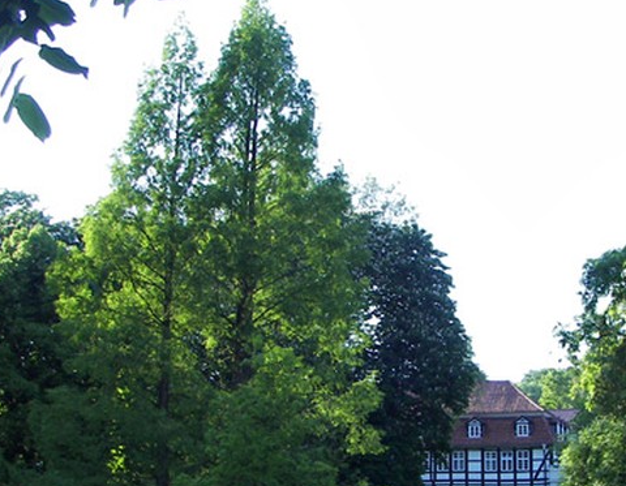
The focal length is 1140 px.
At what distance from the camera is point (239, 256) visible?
32999 millimetres

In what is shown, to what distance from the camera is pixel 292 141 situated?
113 ft

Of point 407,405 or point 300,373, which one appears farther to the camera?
point 407,405

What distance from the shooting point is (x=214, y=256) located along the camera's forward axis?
33.4m

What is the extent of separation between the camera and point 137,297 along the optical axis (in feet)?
111

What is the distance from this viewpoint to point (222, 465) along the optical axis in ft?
98.5

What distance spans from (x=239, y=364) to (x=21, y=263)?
658 inches

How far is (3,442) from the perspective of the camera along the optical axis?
45.6 m

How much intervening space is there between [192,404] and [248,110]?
29.3 feet

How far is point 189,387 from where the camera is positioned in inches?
1306

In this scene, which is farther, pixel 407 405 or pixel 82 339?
pixel 407 405

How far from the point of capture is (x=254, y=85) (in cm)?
3492

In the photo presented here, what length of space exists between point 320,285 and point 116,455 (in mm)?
7660

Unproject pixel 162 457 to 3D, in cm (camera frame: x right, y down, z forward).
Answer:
(-435, 626, 3348)

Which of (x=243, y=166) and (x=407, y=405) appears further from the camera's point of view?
(x=407, y=405)

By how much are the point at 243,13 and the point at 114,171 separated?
6271mm

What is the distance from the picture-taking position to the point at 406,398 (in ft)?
169

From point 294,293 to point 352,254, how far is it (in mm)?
2353

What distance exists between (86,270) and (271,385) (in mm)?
6833

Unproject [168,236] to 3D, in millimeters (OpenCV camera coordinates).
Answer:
(-4129, -171, 33633)

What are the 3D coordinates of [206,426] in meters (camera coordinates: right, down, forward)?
(-2.98, 5.19, 32.46)
